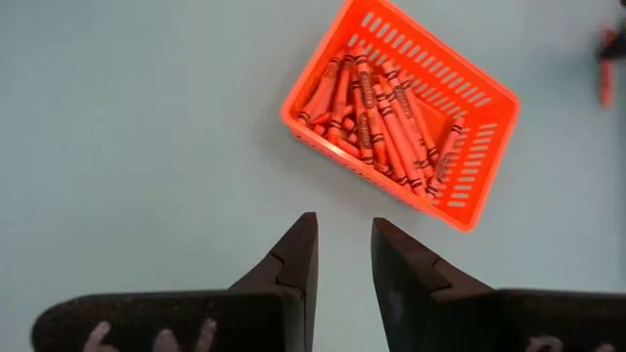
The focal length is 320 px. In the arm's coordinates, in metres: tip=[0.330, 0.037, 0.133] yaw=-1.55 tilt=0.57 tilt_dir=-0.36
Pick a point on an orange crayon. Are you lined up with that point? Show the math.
Orange crayon: pixel (457, 126)
Going straight down, the gripper lands at: (286, 231)
Offset right in the image: about 0.141 m
Offset up in the image: about 0.087 m
Image right, in the arm's axes = (cos(yaw), sin(yaw)) = (cos(-1.55), sin(-1.55)) = (0.021, -1.000)
Image up, in the arm's axes = (-sin(yaw), cos(yaw)) = (1.000, 0.021)
Move = offset right * image right + offset up * image up = 0.141 * (0.021, -1.000) + 0.087 * (1.000, 0.021) = (0.090, -0.139) m
New position = tip + move = (0.330, 0.037) + (0.090, -0.139) = (0.420, -0.102) m
Length of the move = sqrt(0.090^2 + (-0.139)^2) = 0.166 m
Lined up (within 0.02 m)? 0.166 >= 0.02, so no
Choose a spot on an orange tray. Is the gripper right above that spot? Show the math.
Orange tray: pixel (457, 92)
Going straight down, the gripper lands at: (286, 231)
Offset right in the image: about 0.130 m
Offset up in the image: about 0.109 m
Image right, in the arm's axes = (cos(yaw), sin(yaw)) = (cos(-1.55), sin(-1.55)) = (0.021, -1.000)
Image up, in the arm's axes = (-sin(yaw), cos(yaw)) = (1.000, 0.021)
Move = offset right * image right + offset up * image up = 0.130 * (0.021, -1.000) + 0.109 * (1.000, 0.021) = (0.112, -0.128) m
New position = tip + move = (0.330, 0.037) + (0.112, -0.128) = (0.442, -0.091) m
Length of the move = sqrt(0.112^2 + (-0.128)^2) = 0.170 m
Lined up (within 0.02 m)? 0.170 >= 0.02, so no
